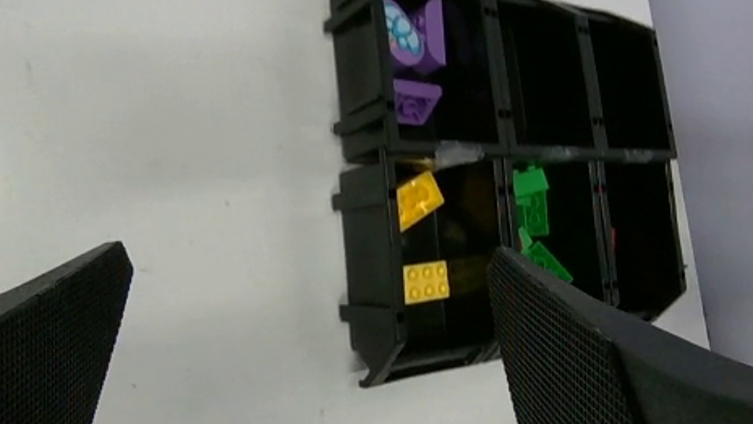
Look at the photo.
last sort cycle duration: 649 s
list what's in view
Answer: black bins, toy bricks, white surface, two gripper fingers
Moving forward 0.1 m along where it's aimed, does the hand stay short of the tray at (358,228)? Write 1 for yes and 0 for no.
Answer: 1
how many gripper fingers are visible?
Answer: two
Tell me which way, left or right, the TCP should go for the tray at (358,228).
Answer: right
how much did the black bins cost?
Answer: can't tell from the photo
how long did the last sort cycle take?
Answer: 649 s
